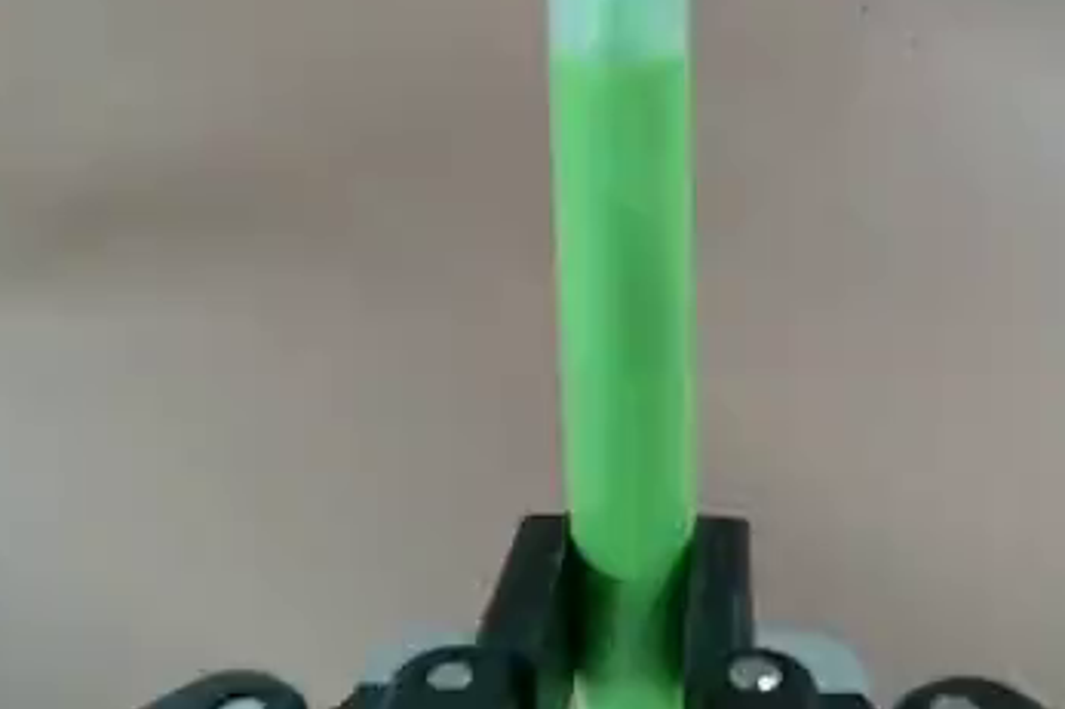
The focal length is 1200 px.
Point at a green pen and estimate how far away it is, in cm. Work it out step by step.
Position in the image: (621, 302)
Opposite edges: (557, 240), (692, 237)
Size in the image = √((692 - 557)² + (240 - 237)²) = 135 px
Real size ≈ 1.5 cm
Depth = focal length · real size / size in the image = 1200 · 1.5 / 135 = 13.3 cm
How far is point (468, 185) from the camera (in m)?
0.54
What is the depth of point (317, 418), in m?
0.51
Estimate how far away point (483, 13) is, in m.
0.56
